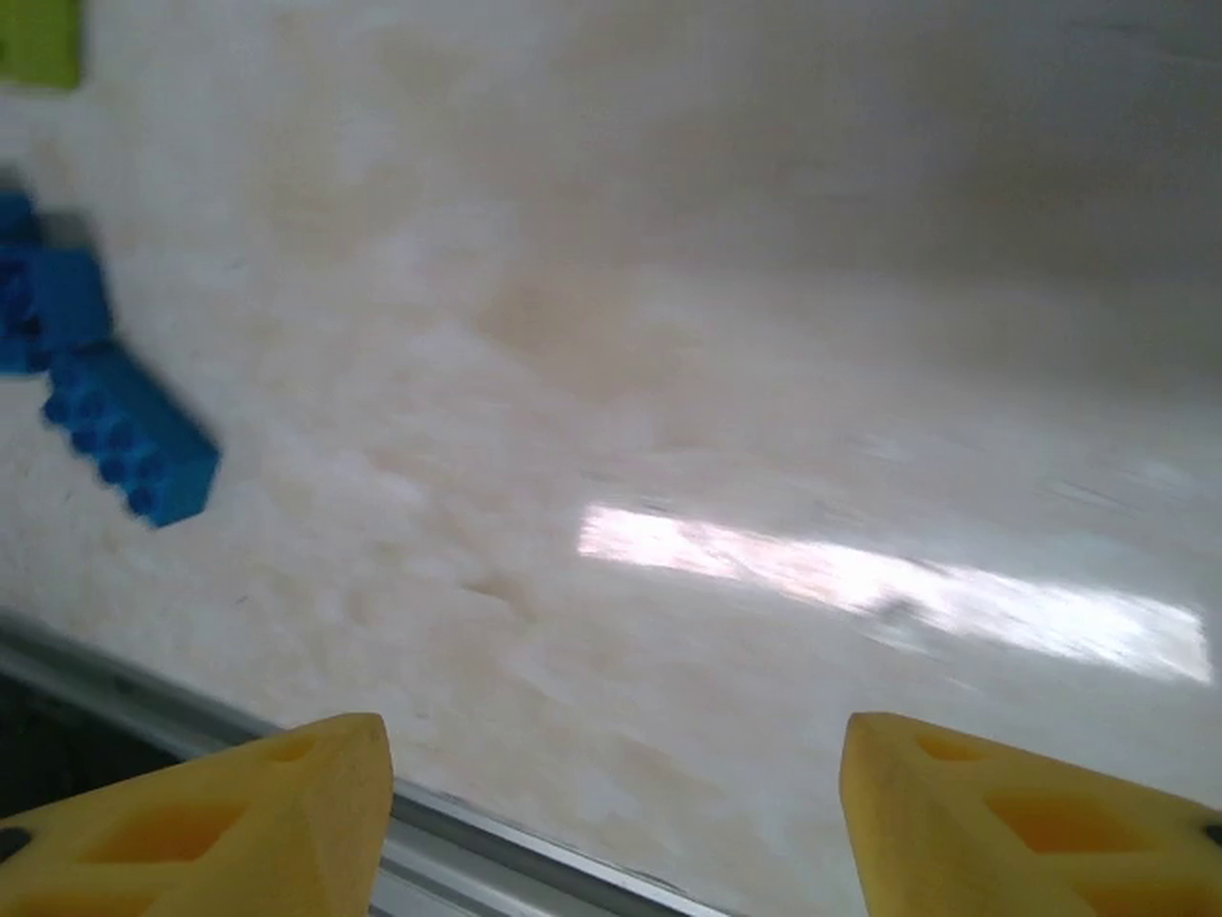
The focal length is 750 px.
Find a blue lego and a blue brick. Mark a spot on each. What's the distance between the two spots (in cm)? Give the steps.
Blue lego: pixel (121, 421), depth ≈ 24.8 cm
Blue brick: pixel (52, 291), depth ≈ 24.6 cm
Gap in the image plane ≈ 4.8 cm
Depth gap = 24.8 − 24.6 = 0.2 cm
Total distance = √(gap in the image plane² + depth gap²) = √(4.8² + 0.2²) = 4.8 cm
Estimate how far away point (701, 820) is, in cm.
20.9
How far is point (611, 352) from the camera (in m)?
0.180
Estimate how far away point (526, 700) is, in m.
0.226
